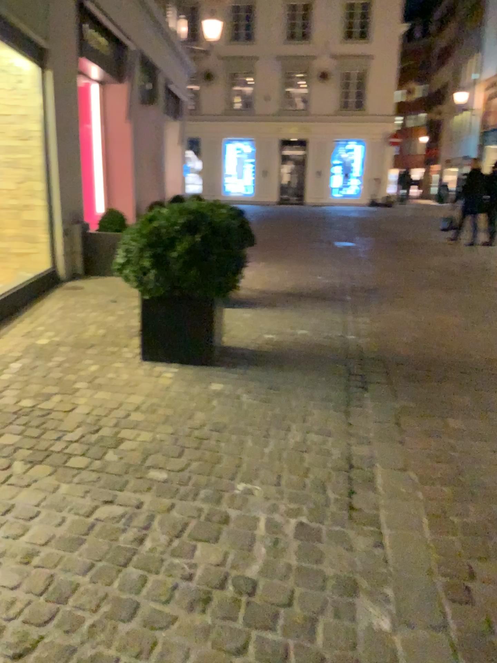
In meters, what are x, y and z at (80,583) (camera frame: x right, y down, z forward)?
(-0.51, 0.78, 1.68)

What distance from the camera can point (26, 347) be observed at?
3.82 meters

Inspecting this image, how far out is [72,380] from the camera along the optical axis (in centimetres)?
324

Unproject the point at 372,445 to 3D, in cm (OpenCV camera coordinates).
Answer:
(61, 59, 268)

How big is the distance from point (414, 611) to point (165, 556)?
79 centimetres

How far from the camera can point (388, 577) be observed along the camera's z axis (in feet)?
5.92

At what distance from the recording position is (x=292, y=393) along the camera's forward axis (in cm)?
327

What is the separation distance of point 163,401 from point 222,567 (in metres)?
1.35

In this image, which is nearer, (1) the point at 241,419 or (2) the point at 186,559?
(2) the point at 186,559

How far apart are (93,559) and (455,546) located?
49.2 inches

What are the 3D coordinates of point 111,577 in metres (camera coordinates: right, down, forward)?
(-0.42, 0.78, 1.70)

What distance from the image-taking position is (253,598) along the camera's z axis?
167cm

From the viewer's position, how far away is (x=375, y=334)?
4.44 meters

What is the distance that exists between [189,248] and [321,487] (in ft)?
5.38

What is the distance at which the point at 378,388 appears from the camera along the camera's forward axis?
337cm

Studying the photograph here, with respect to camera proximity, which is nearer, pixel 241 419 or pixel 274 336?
pixel 241 419

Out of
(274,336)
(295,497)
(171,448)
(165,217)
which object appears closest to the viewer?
(295,497)

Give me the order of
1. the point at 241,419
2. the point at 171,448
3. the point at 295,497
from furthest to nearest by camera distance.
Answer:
1. the point at 241,419
2. the point at 171,448
3. the point at 295,497

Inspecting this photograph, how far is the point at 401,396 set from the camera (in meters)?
3.26

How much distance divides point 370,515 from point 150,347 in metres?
1.97

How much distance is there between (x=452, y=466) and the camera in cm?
250

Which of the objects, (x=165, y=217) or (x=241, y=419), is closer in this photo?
(x=241, y=419)

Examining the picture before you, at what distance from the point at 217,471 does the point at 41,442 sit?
82cm
